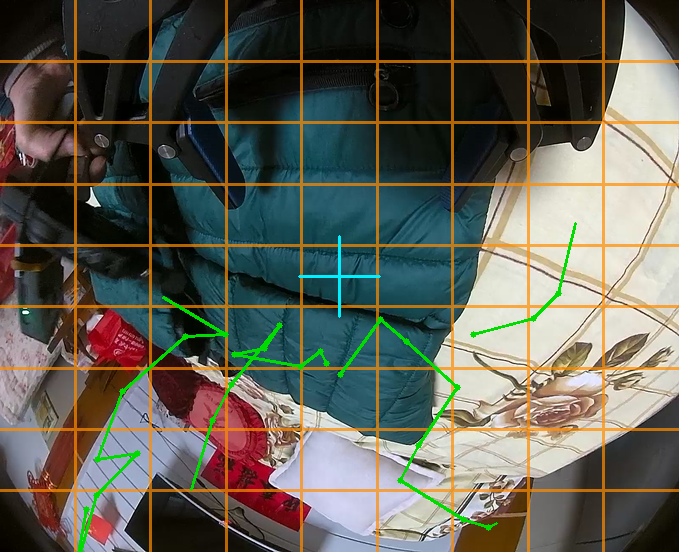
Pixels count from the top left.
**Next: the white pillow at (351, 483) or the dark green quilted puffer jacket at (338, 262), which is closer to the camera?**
The dark green quilted puffer jacket.

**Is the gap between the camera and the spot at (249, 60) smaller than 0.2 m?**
Yes.

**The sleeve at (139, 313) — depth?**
0.199 m.

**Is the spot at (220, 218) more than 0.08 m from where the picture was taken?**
Yes.

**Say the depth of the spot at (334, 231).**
Looks like 0.132 m.

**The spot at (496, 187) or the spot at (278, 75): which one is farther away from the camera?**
The spot at (496, 187) is more distant.

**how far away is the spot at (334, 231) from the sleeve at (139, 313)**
Around 0.217 m.

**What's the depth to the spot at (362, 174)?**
The depth is 0.108 m.

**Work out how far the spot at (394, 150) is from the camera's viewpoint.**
It's 0.097 m away.

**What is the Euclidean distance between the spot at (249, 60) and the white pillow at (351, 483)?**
It's about 0.804 m.

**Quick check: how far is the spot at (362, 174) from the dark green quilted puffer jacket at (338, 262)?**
They're about 0.053 m apart.

